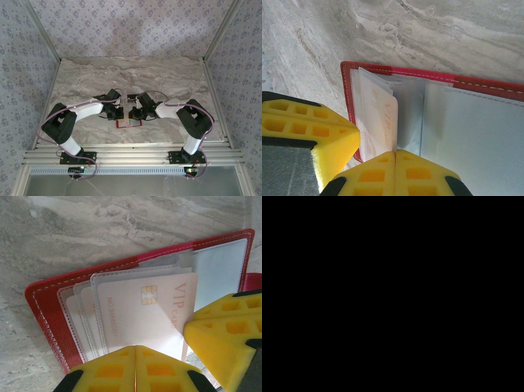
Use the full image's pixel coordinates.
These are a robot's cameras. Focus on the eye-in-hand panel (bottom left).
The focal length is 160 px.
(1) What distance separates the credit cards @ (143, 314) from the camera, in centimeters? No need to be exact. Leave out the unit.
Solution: 9
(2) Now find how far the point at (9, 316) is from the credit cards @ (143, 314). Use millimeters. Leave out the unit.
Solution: 68
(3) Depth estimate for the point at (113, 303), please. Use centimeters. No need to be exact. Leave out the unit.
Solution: 9
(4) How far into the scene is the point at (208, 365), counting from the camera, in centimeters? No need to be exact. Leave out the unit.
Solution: 9
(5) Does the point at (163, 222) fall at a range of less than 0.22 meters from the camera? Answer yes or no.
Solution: Yes
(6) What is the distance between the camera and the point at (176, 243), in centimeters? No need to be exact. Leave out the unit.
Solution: 10
